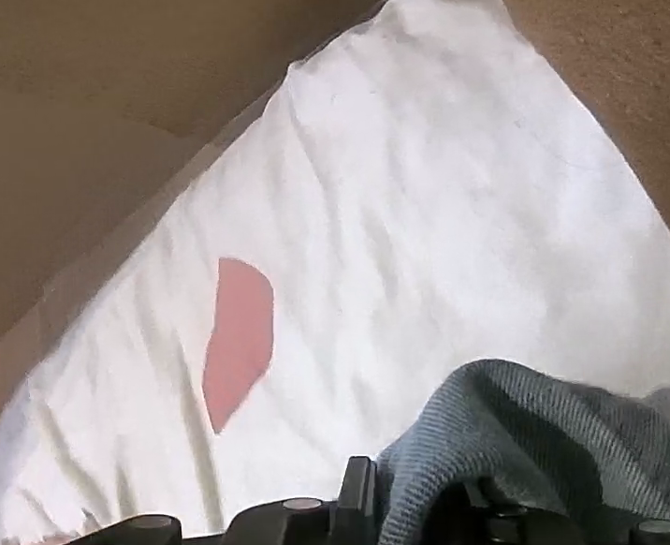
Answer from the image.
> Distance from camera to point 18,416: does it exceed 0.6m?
No.
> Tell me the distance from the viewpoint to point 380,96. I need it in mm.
In this image, the depth of point 380,96 is roughly 280mm.
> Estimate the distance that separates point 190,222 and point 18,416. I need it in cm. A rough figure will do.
The segment joining point 190,222 and point 18,416 has a length of 22cm.
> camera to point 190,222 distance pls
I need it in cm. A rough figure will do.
From the lens, point 190,222 is about 37cm away.
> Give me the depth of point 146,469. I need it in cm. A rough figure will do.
The distance between the lens and point 146,469 is 34cm.
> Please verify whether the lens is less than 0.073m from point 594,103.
No.
